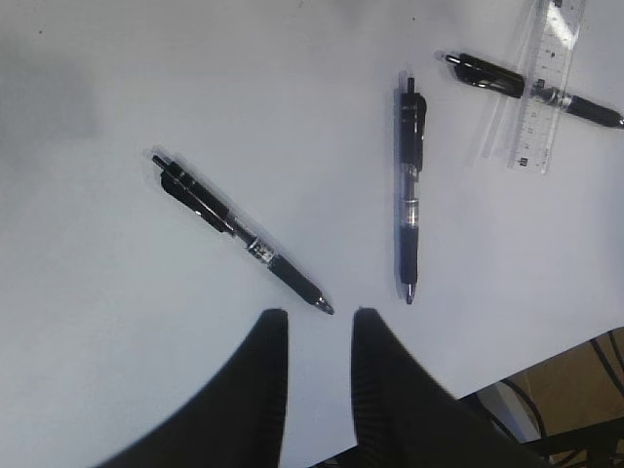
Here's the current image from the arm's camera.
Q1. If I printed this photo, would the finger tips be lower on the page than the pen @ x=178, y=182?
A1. Yes.

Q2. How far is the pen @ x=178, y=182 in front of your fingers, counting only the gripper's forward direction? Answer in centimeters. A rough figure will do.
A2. Something like 16 cm.

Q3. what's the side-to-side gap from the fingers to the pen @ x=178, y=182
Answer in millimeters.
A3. That's 79 mm to the left.

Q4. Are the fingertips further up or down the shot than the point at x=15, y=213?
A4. The fingertips are further down in the shot.

